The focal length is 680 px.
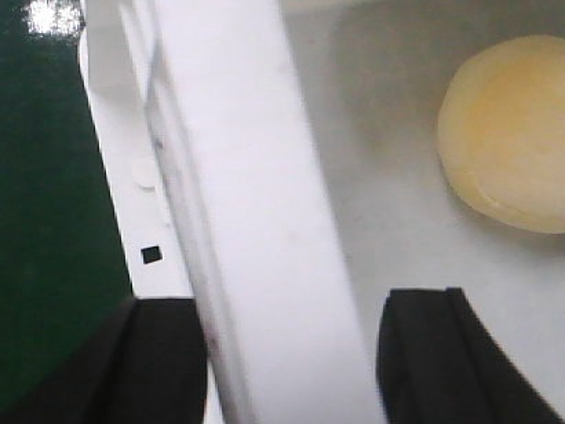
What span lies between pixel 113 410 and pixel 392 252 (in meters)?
0.235

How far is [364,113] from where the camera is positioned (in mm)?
314

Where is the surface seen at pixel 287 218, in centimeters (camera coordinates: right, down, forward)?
(0.1, 0.1, 8.8)

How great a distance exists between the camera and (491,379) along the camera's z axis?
84 millimetres

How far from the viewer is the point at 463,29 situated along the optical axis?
328 mm

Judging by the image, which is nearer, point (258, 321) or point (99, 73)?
point (258, 321)

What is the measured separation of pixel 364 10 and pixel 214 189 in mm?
256

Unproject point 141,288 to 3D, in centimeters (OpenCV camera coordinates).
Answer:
(-5.8, 3.1, 28.4)

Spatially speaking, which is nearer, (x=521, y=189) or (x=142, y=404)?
(x=142, y=404)

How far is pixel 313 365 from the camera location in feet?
0.276

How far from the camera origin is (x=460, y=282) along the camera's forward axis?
31.3 cm

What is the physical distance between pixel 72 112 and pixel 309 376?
0.840ft

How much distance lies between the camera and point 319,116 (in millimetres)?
309

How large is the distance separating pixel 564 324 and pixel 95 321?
0.212 meters

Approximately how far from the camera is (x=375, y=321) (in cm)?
30.4

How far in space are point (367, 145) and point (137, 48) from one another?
21.3cm

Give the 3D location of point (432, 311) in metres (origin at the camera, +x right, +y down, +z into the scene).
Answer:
(0.021, 0.014, 0.095)

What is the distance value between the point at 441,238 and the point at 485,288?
1.20 inches

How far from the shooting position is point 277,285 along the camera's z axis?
0.283ft

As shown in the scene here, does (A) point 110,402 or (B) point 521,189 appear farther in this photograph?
(B) point 521,189

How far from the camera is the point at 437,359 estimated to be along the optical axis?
0.087 meters
